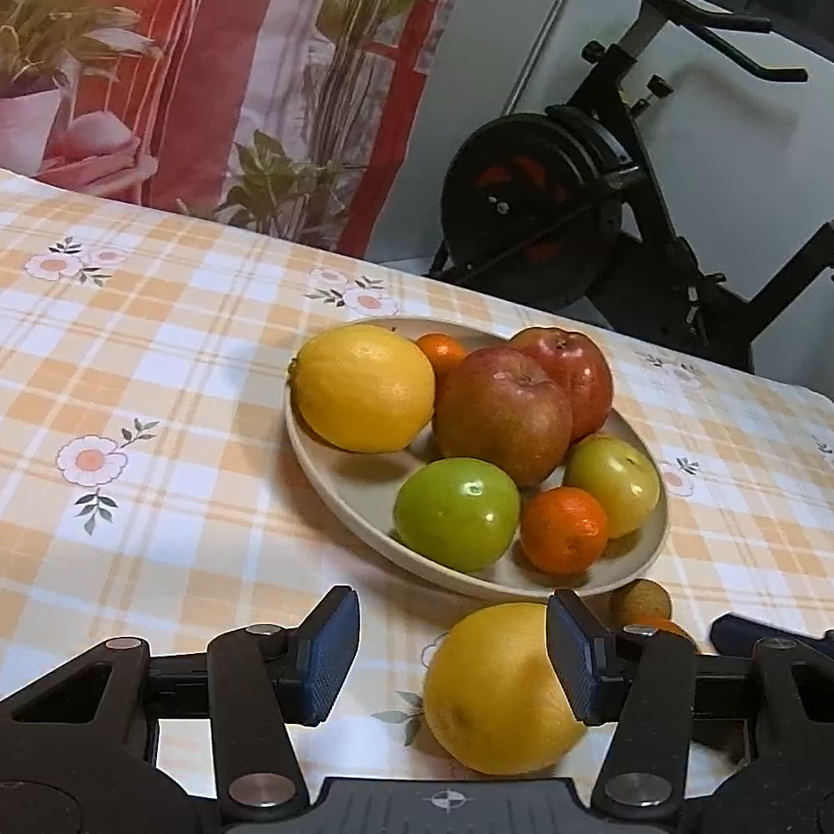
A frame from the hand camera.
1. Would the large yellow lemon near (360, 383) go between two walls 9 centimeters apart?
Yes.
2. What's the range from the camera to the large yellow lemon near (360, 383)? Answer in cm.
26.4 centimeters.
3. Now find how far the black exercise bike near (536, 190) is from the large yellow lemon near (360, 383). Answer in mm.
1218 millimeters.
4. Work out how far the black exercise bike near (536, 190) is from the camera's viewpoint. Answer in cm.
132.7 centimeters.
